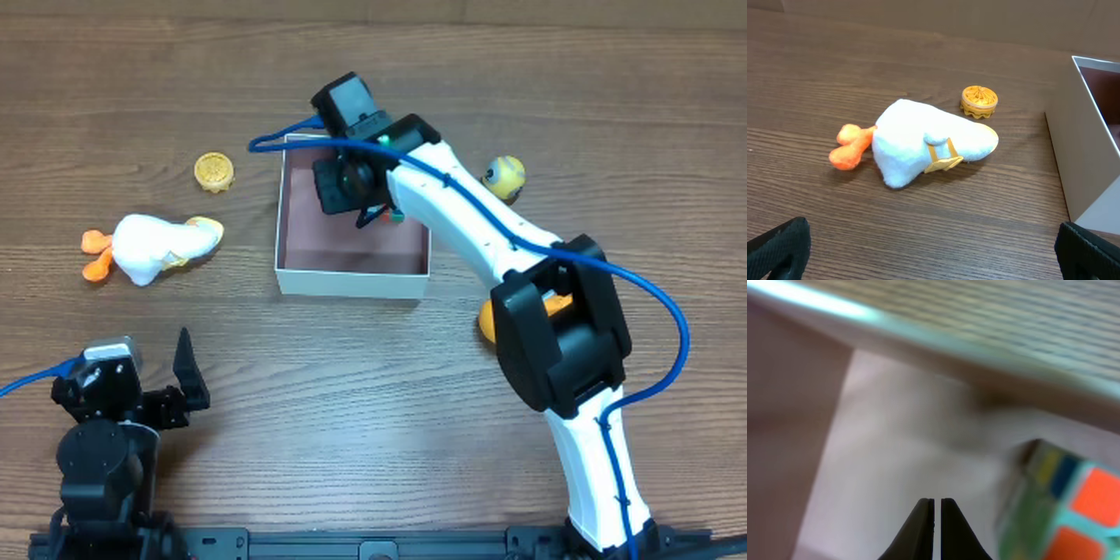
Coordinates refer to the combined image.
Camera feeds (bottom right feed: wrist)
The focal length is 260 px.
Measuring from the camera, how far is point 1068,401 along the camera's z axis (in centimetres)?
13.0

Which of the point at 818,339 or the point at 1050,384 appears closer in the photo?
the point at 1050,384

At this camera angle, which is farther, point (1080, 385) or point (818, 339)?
point (818, 339)

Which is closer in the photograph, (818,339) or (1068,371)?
(1068,371)

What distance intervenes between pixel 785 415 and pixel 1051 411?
0.156 meters

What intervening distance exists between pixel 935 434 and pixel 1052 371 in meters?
0.069

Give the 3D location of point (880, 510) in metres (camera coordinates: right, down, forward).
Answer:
(-0.031, 0.053, 0.150)

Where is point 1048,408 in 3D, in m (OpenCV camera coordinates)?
(0.060, -0.006, 0.132)

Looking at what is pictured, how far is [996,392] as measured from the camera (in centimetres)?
13.6

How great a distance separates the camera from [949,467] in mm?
142

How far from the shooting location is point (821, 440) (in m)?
0.155

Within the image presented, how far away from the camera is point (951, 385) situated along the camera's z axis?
5.49 inches

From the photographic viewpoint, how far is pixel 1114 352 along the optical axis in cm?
12.6

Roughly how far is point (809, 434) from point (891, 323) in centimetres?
8.3

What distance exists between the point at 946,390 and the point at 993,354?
31 millimetres

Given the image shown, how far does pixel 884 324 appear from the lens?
143 mm

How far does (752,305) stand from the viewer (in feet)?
0.518

